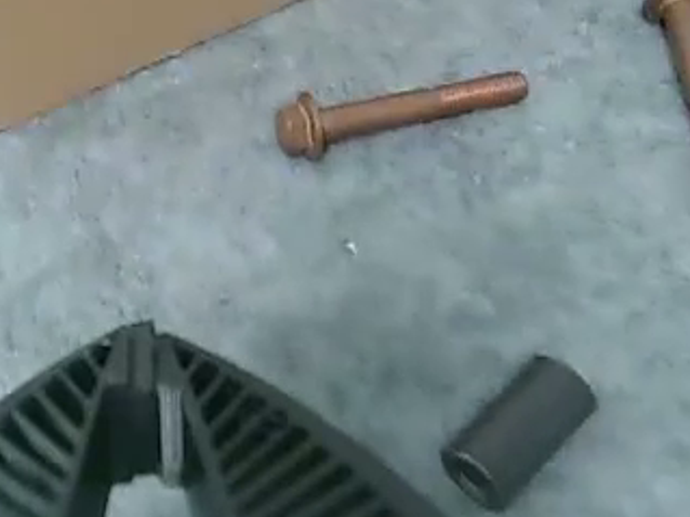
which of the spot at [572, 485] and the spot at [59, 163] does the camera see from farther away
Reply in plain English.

The spot at [59, 163] is deeper.

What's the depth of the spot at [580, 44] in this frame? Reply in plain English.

31.6 cm from the camera.

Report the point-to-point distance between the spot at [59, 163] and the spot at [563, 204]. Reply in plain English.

Best guess: 14.7 cm.

